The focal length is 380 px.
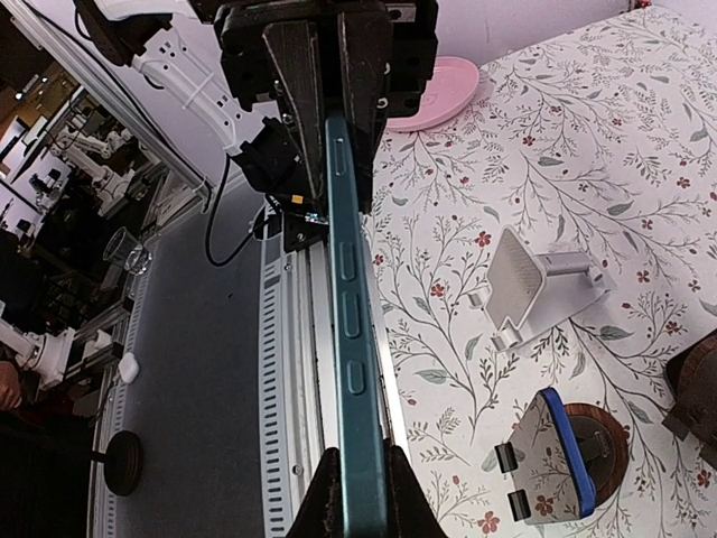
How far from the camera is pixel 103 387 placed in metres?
0.634

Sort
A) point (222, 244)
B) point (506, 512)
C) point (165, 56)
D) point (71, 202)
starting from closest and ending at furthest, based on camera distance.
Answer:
point (506, 512) < point (165, 56) < point (222, 244) < point (71, 202)

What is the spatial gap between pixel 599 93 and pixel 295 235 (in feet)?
1.608

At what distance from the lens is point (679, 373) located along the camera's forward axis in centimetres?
22.8

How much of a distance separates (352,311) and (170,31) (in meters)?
0.472

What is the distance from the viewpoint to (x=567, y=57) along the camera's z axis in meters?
0.498

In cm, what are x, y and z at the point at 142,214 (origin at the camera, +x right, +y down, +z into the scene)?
(-65.1, -15.6, 101.6)

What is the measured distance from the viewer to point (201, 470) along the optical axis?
0.415 meters

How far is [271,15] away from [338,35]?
0.032m

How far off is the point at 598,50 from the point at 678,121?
0.213 m

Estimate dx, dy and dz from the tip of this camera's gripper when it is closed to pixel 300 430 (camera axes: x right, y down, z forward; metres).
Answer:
(-0.065, 0.125, 0.291)

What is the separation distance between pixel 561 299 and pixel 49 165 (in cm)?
417.9

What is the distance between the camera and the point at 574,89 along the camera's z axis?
45.6 cm

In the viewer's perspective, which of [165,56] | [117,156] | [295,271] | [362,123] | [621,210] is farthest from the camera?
[117,156]

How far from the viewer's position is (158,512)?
40.5cm

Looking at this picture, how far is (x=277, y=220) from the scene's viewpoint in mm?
607

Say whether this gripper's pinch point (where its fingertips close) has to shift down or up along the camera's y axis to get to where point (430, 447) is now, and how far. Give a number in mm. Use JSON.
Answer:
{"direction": "down", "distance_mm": 111}

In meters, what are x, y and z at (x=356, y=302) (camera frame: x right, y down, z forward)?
(-0.001, 0.008, 0.081)

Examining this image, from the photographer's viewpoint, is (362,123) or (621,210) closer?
(362,123)

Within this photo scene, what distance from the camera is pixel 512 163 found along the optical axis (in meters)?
0.442

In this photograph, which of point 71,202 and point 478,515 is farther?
point 71,202

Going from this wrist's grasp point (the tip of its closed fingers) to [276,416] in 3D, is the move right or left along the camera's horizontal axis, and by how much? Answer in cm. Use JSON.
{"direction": "left", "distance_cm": 9.7}

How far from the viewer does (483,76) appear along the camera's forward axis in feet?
1.859

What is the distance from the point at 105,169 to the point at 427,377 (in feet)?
4.320

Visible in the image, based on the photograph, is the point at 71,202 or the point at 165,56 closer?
the point at 165,56

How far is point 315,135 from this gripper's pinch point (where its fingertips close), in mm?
106

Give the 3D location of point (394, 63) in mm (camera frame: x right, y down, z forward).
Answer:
(17, -98, 167)
